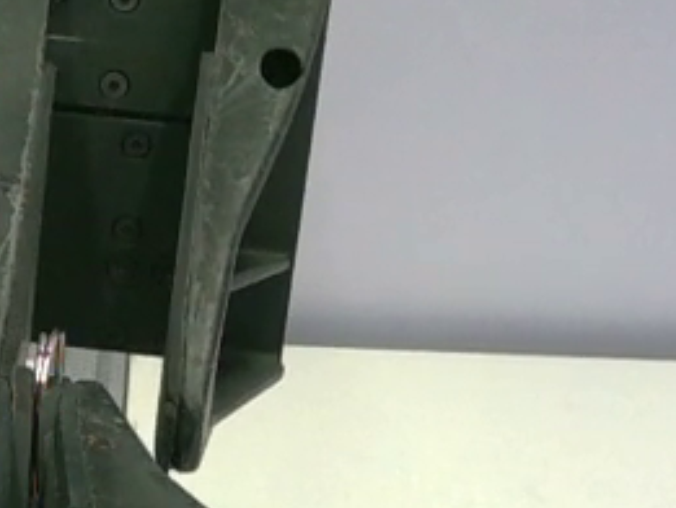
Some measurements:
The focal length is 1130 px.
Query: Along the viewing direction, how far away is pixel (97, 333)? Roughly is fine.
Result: 237 millimetres
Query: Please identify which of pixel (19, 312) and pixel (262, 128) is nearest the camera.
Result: pixel (19, 312)
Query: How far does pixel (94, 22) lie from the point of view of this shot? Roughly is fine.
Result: 226 millimetres
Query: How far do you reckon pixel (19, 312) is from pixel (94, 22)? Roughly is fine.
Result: 78 millimetres
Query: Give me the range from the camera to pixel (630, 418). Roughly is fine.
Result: 762 millimetres
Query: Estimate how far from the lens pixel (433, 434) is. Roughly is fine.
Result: 725 millimetres
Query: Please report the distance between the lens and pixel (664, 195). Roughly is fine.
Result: 781 millimetres
